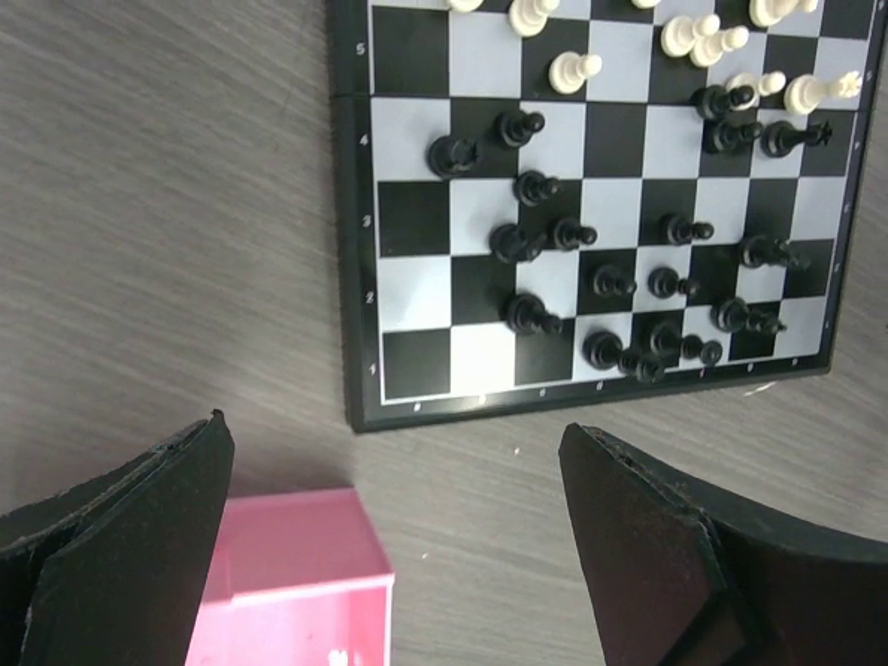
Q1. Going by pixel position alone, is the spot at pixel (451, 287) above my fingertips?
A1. yep

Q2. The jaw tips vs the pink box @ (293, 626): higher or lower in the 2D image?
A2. higher

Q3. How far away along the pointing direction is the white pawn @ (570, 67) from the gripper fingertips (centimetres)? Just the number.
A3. 16.3

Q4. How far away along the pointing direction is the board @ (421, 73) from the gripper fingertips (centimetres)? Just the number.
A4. 15.4

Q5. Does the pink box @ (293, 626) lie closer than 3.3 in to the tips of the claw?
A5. nope

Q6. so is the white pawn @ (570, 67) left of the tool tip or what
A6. nope

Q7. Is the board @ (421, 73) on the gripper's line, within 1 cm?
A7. nope

